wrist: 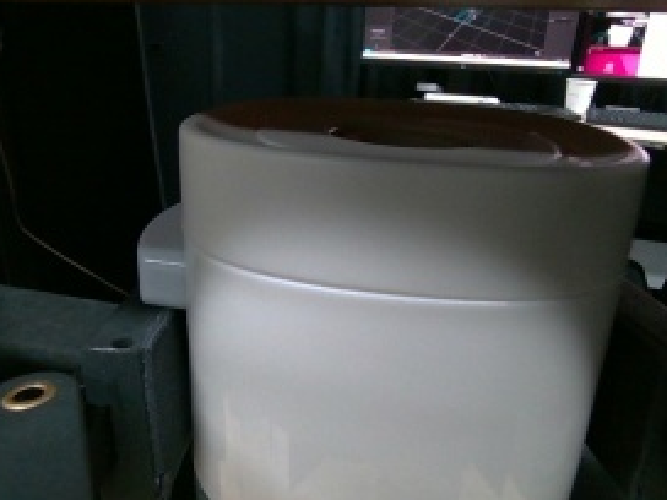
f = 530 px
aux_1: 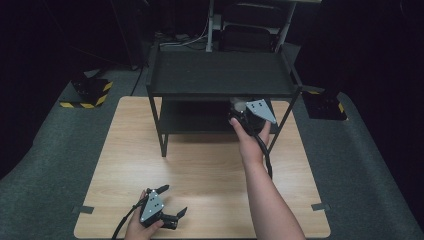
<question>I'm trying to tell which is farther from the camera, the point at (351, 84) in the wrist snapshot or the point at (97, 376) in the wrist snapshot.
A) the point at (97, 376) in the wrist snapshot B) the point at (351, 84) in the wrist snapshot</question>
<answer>B</answer>
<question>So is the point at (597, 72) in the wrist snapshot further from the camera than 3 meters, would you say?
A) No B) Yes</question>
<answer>A</answer>
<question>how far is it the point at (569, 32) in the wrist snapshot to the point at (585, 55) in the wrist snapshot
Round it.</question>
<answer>0.1 meters</answer>
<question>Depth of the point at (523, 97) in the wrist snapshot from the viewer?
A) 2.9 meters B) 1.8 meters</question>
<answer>B</answer>
